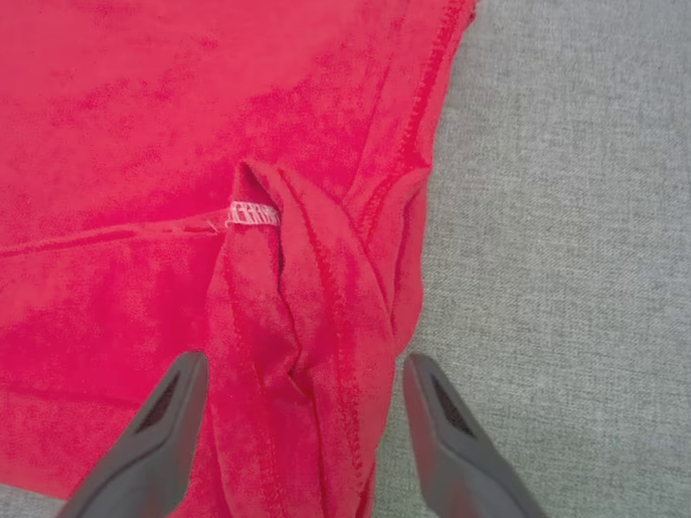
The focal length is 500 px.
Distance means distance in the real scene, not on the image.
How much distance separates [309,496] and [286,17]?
0.166 meters

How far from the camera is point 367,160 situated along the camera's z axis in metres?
0.160

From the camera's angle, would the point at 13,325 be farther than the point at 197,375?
Yes

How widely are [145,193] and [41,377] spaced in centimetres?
7.0

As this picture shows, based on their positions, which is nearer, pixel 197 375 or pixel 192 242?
pixel 197 375

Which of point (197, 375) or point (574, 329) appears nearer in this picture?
point (197, 375)

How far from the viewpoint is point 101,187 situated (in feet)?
0.552

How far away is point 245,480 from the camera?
0.130 metres

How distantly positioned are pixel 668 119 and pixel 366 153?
114 millimetres

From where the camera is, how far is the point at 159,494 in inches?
2.96

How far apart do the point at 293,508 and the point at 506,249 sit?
0.342 feet

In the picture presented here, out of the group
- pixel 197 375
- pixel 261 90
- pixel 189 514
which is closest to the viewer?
pixel 197 375

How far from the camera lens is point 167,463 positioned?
0.077 meters

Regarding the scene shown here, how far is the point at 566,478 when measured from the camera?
14.9 cm

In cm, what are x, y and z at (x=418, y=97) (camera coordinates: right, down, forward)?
(2.3, -5.1, 16.0)

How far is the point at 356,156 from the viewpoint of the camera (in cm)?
16.3

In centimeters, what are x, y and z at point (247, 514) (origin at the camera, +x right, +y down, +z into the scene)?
(-2.6, 7.0, 12.9)

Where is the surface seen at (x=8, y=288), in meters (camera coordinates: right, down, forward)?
(-0.108, 0.009, 0.148)

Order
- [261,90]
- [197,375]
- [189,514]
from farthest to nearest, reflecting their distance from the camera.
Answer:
[261,90] → [189,514] → [197,375]

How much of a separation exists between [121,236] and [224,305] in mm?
45

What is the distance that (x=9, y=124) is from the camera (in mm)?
178

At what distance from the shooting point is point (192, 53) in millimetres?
187

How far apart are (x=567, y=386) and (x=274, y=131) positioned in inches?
4.85
